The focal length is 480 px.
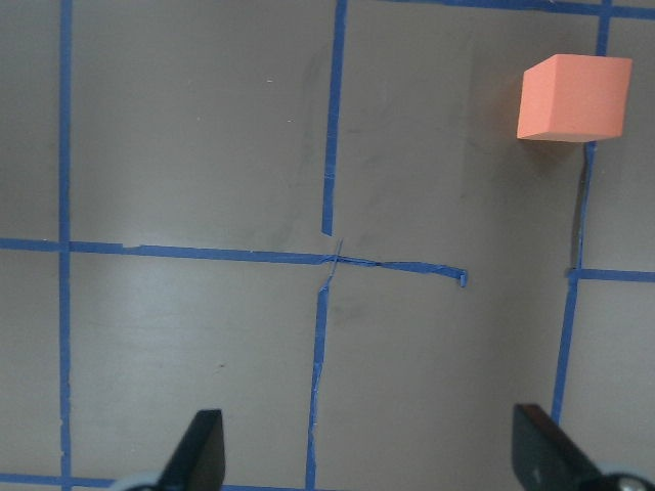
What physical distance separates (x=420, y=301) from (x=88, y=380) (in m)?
0.329

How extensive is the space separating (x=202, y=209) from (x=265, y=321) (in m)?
0.121

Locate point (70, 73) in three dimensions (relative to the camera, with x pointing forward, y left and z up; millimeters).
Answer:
(423, 231, 156)

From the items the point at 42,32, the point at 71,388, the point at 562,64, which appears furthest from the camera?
the point at 71,388

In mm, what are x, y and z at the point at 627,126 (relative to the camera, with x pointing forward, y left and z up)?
(433, -274, 111)

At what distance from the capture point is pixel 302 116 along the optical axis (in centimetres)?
42.9

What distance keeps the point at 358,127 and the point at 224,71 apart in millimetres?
130

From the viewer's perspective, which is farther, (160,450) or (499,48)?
(160,450)

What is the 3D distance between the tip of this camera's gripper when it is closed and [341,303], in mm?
291

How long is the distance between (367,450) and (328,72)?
0.364 metres

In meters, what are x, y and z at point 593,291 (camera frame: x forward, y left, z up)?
(0.452, -0.252, -0.042)

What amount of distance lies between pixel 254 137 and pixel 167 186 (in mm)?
92

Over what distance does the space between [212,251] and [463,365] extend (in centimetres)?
26.4

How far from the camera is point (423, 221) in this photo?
1.452 ft

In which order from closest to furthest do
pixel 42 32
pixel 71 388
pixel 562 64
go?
pixel 562 64 → pixel 42 32 → pixel 71 388

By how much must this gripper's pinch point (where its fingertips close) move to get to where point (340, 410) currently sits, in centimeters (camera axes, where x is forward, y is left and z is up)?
(30.5, 0.1, -10.2)

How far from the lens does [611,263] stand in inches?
17.68

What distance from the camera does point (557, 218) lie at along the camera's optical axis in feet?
1.454

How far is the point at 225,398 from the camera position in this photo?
1.518 ft

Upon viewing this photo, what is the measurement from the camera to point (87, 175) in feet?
1.425

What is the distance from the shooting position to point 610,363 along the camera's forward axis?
1.515 feet

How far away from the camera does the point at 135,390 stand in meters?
0.461

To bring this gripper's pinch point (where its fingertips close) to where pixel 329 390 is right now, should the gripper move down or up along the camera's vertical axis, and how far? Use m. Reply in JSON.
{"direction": "down", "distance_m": 0.081}

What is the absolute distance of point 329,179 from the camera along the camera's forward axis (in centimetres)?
43.7

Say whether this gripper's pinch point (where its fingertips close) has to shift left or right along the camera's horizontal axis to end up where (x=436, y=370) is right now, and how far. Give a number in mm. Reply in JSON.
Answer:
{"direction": "right", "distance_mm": 92}

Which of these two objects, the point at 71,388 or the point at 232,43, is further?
the point at 71,388
